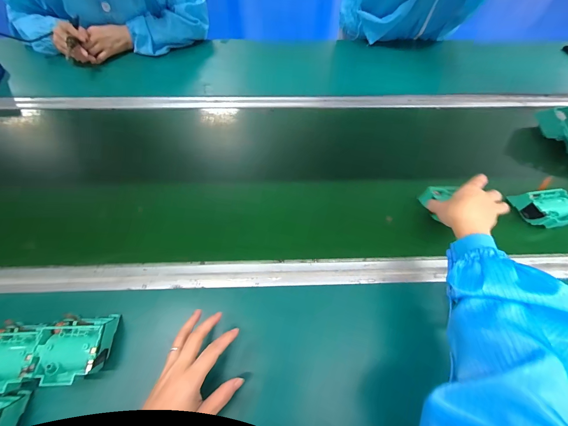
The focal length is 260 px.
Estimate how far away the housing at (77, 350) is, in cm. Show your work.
Edge pixels: (38, 385), (121, 316)
Real span: about 14.5 cm
Span in pixels = sqrt((121 - 38)^2 + (385 - 316)^2) = 108 px
Distance from the camera = focal length * real span / span in pixels = 260 * 14.5 / 108 = 34.9 cm
